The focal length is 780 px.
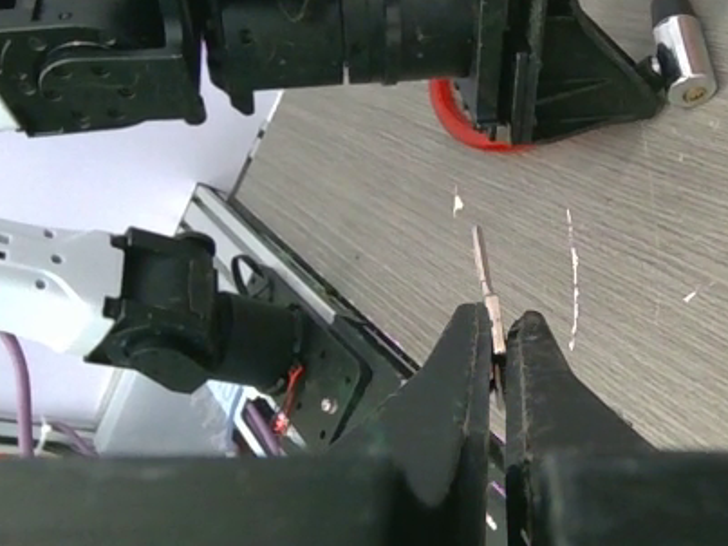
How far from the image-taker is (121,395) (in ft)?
2.833

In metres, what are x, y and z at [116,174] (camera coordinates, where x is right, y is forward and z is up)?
(-0.235, 0.815, 0.097)

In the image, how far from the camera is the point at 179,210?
0.858 metres

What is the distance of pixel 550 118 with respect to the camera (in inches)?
14.40

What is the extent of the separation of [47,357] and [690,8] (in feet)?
2.374

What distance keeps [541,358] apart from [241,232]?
0.645m

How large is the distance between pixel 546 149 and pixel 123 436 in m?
0.566

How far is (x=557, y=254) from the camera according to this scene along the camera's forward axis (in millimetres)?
417

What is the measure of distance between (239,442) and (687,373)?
1.313 feet

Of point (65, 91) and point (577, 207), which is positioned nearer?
point (65, 91)

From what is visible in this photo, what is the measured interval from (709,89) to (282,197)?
0.417m

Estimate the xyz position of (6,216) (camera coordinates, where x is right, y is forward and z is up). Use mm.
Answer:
(-321, 786, 54)

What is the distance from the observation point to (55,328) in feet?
1.606

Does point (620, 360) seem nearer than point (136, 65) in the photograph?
No

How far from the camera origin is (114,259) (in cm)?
50.1

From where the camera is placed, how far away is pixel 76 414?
90.2cm

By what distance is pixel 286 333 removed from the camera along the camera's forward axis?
57.6 cm

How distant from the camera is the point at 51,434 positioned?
2.900ft

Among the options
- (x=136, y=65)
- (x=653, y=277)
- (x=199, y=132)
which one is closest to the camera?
(x=136, y=65)

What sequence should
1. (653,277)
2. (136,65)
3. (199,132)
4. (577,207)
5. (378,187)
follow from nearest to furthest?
1. (136,65)
2. (653,277)
3. (577,207)
4. (378,187)
5. (199,132)

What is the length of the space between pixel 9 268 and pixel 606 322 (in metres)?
0.322

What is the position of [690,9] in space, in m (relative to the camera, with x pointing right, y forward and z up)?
(0.164, 0.365, 0.133)
